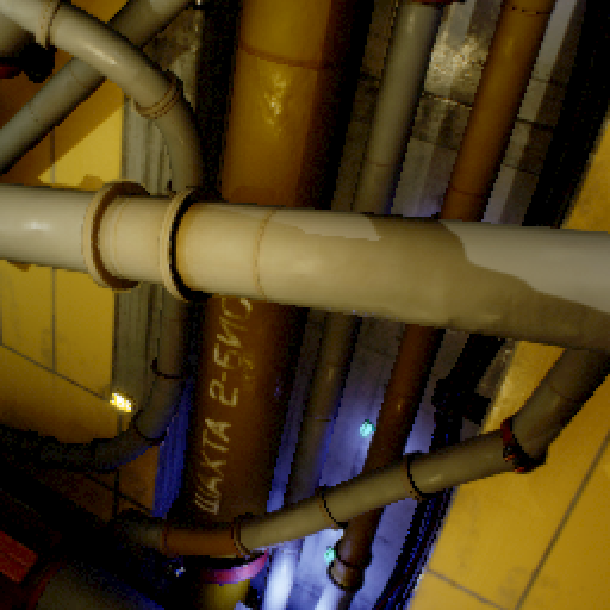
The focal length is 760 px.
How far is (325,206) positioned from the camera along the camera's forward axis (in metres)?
4.98

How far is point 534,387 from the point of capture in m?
4.76

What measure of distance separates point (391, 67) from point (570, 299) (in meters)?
1.88

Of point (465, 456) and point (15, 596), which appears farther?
point (15, 596)

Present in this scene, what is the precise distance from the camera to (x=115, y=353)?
6.35 metres

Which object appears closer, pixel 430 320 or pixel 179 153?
pixel 430 320

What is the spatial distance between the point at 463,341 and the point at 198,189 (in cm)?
226

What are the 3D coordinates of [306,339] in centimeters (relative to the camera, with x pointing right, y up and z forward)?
(-2, -28, 596)

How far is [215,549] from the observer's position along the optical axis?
5.76 m

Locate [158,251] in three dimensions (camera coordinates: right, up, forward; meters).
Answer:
(-0.78, 0.28, 3.93)

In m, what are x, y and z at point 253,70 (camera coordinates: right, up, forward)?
(-0.31, 1.35, 4.43)

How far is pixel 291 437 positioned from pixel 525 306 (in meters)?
3.54

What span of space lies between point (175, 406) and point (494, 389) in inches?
95.5

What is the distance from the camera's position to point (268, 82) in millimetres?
4402

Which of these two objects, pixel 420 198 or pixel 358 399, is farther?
pixel 358 399

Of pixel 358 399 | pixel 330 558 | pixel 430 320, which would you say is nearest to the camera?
pixel 430 320

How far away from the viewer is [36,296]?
6517 millimetres

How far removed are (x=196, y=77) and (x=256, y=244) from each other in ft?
5.64

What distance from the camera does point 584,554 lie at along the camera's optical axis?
201 inches

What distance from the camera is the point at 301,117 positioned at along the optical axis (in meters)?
4.49

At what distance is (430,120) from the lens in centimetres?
484

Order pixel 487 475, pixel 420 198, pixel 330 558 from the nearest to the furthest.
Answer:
pixel 487 475
pixel 420 198
pixel 330 558

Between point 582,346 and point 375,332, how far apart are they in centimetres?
245
